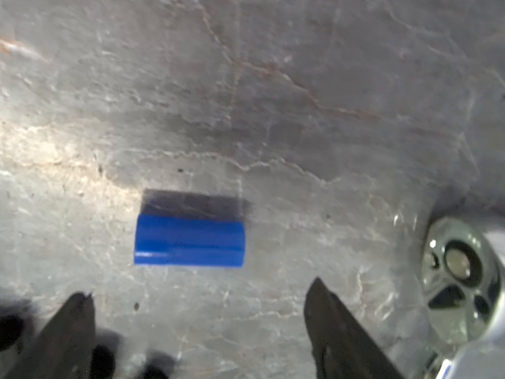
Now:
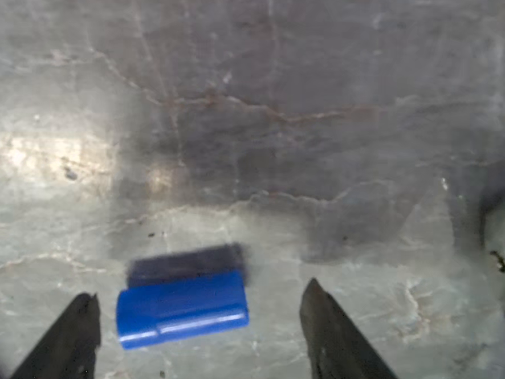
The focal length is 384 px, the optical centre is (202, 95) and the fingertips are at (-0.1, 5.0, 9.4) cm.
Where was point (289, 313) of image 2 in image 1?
[264, 273]
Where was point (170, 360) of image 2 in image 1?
[149, 293]
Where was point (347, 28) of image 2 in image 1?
[382, 51]
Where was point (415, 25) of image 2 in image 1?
[425, 65]
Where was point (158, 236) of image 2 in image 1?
[184, 173]
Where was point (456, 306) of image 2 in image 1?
[388, 298]
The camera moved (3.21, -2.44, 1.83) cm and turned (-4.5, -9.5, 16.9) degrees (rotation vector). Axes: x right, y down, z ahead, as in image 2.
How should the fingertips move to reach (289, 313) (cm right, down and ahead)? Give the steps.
Match in image 1: (264, 273)
Lens distortion: small
Corrected for the turn = (264, 273) rotated by (4.5, 9.5, -16.9) degrees = (375, 211)
Shift in y = 211 − 313 = -102 px
Pixels from centre = 211 − 95 = 116 px
Depth = (focal length × move down − pixels from centre × move ahead) / shift = (384 × (-2.44) − 116 × 1.83) / (-102) = (-936.96 − 212.28) / (-102) = -1149.24 / (-102) = 11.3 cm
Right of the camera ≈ 2.6 cm
Down from the camera ≈ 6.0 cm
Offset = (right, down, depth) − fingertips = (2.6, 6.0, 11.3) − (-0.1, 5.0, 9.4) = (2.7, 1.0, 1.9) cm
Would closing now pinch that exact spot? maybe
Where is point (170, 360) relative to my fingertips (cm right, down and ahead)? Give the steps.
Match in image 1: (149, 293)
Lens distortion: small
Corrected for the turn = (149, 293) rotated by (4.5, 9.5, -16.9) degrees = (266, 254)
Shift in y = 254 − 360 = -106 px
Pixels from centre = 254 − 95 = 159 px
Depth = (focal length × move down − pixels from centre × move ahead) / shift = (384 × (-2.44) − 159 × 1.83) / (-106) = (-936.96 − 290.97) / (-106) = -1227.93 / (-106) = 11.6 cm
Right of the camera ≈ -1.0 cm
Down from the camera ≈ 7.5 cm
Offset = (right, down, depth) − fingertips = (-1.0, 7.5, 11.6) − (-0.1, 5.0, 9.4) = (-0.9, 2.5, 2.2) cm
Would closing now pinch that exact spot? no
